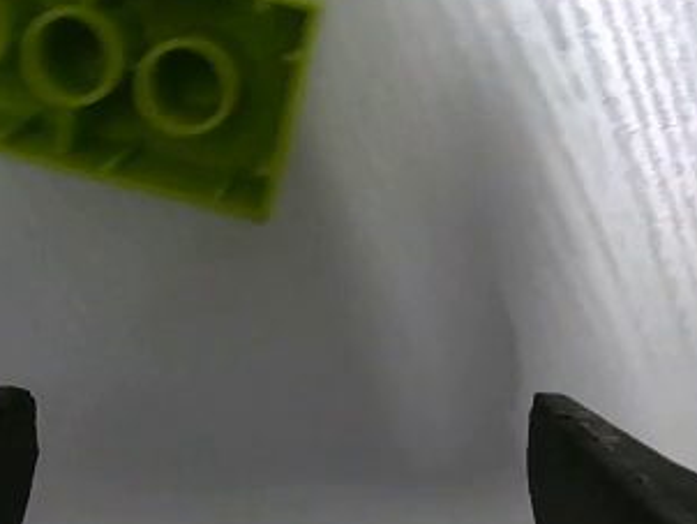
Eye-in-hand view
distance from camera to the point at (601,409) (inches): 6.4
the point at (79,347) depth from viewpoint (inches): 6.3
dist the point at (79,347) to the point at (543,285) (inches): 3.2
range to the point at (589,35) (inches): 5.6
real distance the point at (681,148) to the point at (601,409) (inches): 1.9
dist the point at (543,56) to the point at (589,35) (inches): 0.3
